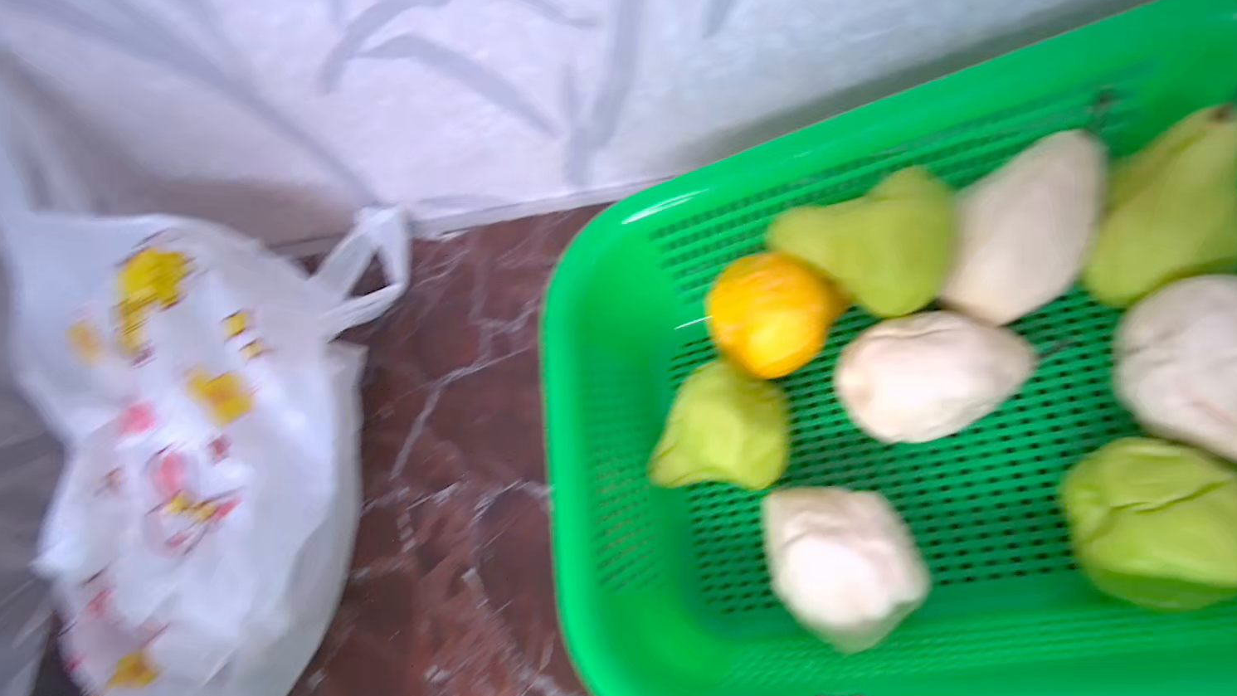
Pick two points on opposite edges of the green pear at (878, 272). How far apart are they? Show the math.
True span ≈ 5.9 cm
Opposite edges: (853, 199), (894, 316)
Span in pixels = √((894 - 853)² + (316 - 199)²) = 124 px
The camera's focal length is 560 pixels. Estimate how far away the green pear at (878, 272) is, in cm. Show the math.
Distance from the camera = focal length × true span / span in pixels = 560 × 5.9 / 124 = 26.6 cm
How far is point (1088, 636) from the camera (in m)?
0.238
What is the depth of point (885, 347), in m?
0.284
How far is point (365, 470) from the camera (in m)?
0.468
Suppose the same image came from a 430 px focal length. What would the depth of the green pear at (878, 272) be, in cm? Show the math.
Distance from the camera = focal length × true span / span in pixels = 430 × 5.9 / 124 = 20.5 cm
